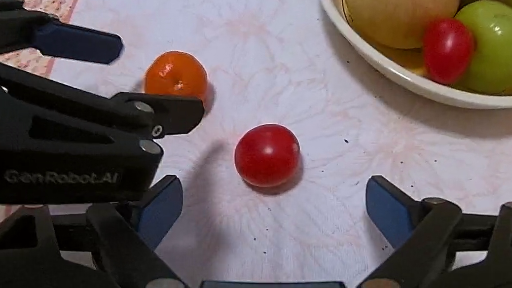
Question: To pass between the mandarin at [176, 78] and the red tomato at [267, 155] without going around either, which side of the red tomato at [267, 155] should the fingers skim past, left or right?
A. left
B. right
Answer: A. left

Question: Suppose a bug flipped the camera feed horizontally. Would the red tomato at [267, 155] then show up to the right or left of the mandarin at [176, 78]?
A. right
B. left
Answer: B. left

